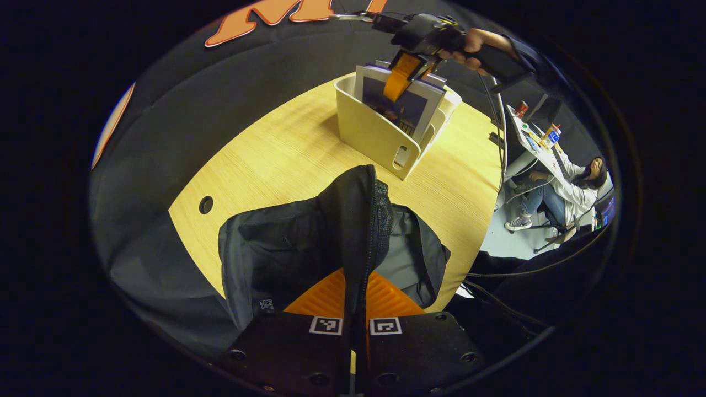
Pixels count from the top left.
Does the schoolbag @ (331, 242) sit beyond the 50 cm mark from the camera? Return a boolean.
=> false
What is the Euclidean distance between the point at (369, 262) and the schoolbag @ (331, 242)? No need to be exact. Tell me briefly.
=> Somewhere around 22 cm.
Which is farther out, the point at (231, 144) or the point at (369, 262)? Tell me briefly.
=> The point at (231, 144) sits farther back.
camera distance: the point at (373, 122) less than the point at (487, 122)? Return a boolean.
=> true
